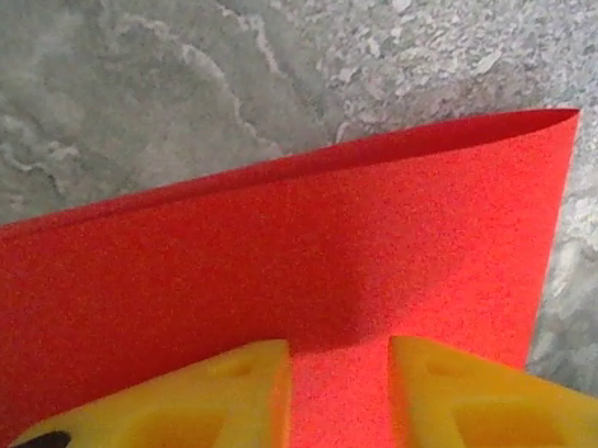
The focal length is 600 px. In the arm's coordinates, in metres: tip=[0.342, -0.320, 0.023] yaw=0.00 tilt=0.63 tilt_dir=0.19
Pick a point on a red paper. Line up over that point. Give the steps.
Red paper: pixel (335, 250)
Spot straight below the gripper: (321, 356)
Offset right in the image ≈ 0.002 m
Offset up in the image ≈ 0.019 m
Image right, in the arm's axes = (cos(yaw), sin(yaw)) = (cos(0.00), sin(0.00)) = (1.000, 0.000)
Image up, in the arm's axes = (-sin(yaw), cos(yaw)) = (0.000, 1.000)
Move = offset right × image right + offset up × image up = 0.002 × (1.000, 0.000) + 0.019 × (0.000, 1.000) = (0.002, 0.019) m
Goal = tip + move = (0.342, -0.320) + (0.002, 0.019) = (0.344, -0.301) m
Length of the move = √(0.002² + 0.019²) = 0.019 m
Already lined up (within 0.02 m)? 0.019 < 0.02, so yes
